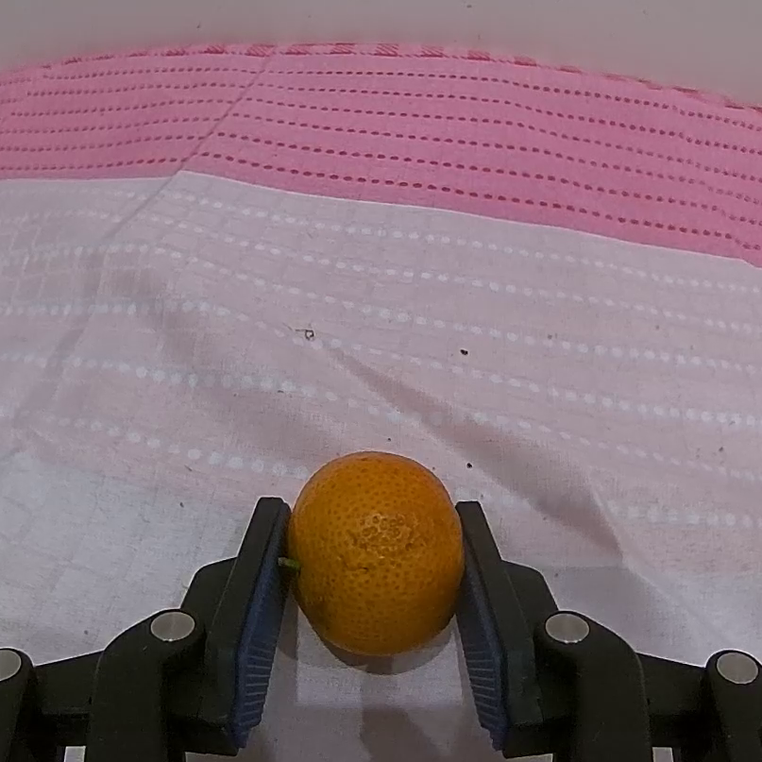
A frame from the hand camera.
the orange grip opening (inches):
1.2
depth to the orange (inches):
3.7
